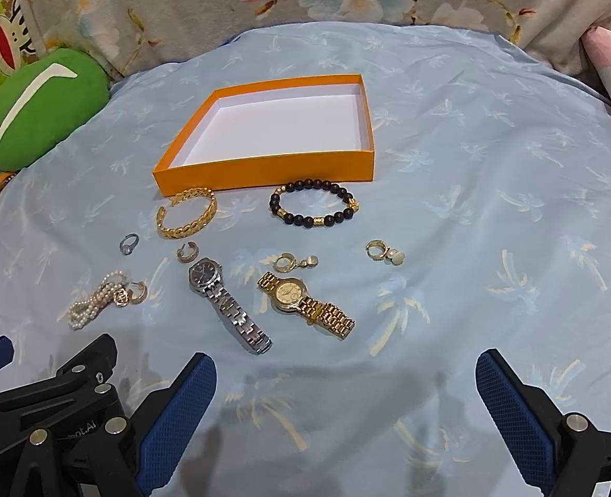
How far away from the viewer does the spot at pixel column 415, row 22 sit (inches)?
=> I'd estimate 20.6 inches.
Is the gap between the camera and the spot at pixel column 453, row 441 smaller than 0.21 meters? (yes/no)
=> Yes
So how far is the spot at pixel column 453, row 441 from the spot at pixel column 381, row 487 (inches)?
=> It's about 1.8 inches.
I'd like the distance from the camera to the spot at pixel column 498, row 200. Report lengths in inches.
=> It's roughly 9.6 inches from the lens.
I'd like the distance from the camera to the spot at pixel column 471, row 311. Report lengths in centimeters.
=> Approximately 18.1 centimeters.
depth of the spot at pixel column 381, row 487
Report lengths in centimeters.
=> Looks like 12.4 centimeters.
